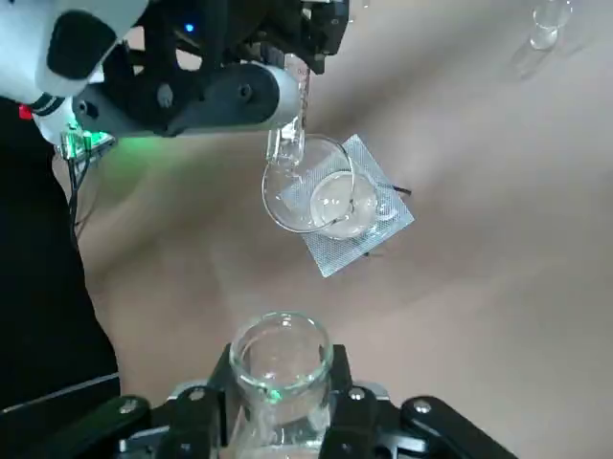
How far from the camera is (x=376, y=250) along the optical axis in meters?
0.555

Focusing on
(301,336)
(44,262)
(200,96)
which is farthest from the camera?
(44,262)

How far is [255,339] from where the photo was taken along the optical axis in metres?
0.142

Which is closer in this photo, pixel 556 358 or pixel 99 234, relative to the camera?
pixel 556 358

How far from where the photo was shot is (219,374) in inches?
4.79

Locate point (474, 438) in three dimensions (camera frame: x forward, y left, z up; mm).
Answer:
(88, -40, -50)

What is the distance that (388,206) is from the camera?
1.380ft

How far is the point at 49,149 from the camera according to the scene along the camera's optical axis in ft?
2.856

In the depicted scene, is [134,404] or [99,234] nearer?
[134,404]

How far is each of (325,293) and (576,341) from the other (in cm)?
33.1

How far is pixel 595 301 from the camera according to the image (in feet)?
1.445

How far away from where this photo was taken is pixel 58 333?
2.420 ft

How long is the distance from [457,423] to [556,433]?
48.2 cm

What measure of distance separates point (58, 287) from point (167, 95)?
0.769 metres

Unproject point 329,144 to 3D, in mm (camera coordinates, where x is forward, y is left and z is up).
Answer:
(335, -20, 78)

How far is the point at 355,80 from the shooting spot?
1.934 feet

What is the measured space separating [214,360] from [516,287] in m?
0.500
